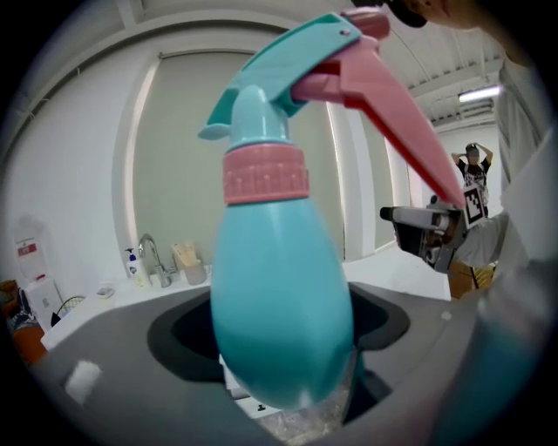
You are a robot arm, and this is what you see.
Query: Which is at a greater distance from the camera, the spot at pixel (205, 187) or the spot at pixel (324, 199)? Tell me briefly.
Result: The spot at pixel (324, 199) is further away.
Query: Looking at this photo, what's the depth of the spot at pixel (319, 164)? Tell me briefly.
Result: Around 975 mm.
Query: the depth at the spot at pixel (313, 182)? Tell me briefly.
Result: About 965 mm.
Query: Which one is closer up, the spot at pixel (349, 192) or the spot at pixel (186, 259)? Tell me briefly.
Result: The spot at pixel (186, 259) is closer to the camera.
Query: What's the z-distance of the spot at pixel (199, 152) from the camera? Tell me briefly.
Result: Close to 650 mm.
Query: Using depth, how far is the spot at pixel (313, 182) from the spot at pixel (319, 164)? Tell me briefly.
Result: It's about 170 mm.
